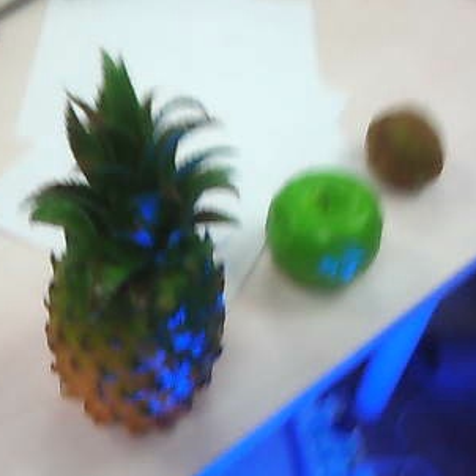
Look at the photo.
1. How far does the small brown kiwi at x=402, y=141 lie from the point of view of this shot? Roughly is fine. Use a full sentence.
The small brown kiwi at x=402, y=141 appears at a camera distance of 558 mm.
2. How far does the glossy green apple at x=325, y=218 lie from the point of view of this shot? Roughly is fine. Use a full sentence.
The glossy green apple at x=325, y=218 appears at a camera distance of 467 mm.
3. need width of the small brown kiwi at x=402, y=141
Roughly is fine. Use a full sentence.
From the image, the width of the small brown kiwi at x=402, y=141 is estimated at 58 mm.
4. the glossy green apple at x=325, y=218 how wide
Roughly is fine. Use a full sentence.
The glossy green apple at x=325, y=218 is roughly 74 mm across.
